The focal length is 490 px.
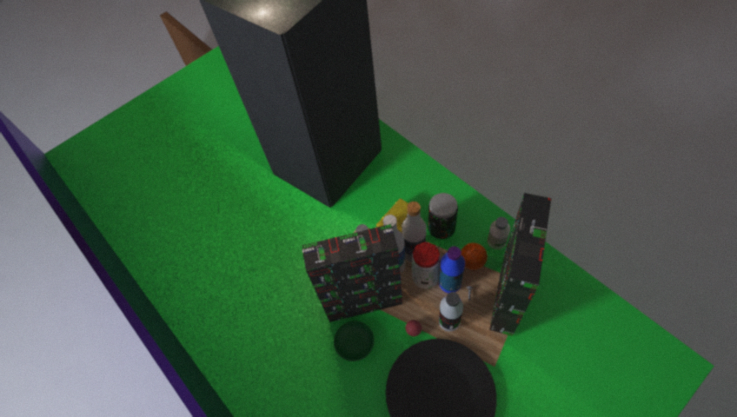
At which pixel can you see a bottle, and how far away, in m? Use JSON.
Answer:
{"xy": [450, 312], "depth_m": 1.110}

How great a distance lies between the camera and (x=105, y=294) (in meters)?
2.05

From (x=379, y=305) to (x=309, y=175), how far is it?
1.301 ft

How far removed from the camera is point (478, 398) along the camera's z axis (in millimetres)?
1111

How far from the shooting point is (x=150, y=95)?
174.9 cm

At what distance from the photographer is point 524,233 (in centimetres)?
98.4

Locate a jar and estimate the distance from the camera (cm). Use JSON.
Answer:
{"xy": [426, 265], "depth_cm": 115.6}

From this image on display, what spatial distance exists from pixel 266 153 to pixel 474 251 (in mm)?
644

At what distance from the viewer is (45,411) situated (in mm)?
1816

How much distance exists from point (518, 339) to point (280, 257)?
65.3cm

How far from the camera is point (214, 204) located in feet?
4.83

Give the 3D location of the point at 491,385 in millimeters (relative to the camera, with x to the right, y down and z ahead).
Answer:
(279, 402, 1118)

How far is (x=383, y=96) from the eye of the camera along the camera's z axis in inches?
98.96

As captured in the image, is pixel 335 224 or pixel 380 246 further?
pixel 335 224

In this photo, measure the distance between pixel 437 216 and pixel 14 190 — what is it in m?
2.22

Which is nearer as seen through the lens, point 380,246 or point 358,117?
point 380,246

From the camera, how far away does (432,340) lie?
3.883ft

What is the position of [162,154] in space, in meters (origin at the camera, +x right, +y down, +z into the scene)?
(-0.666, -0.176, 1.596)
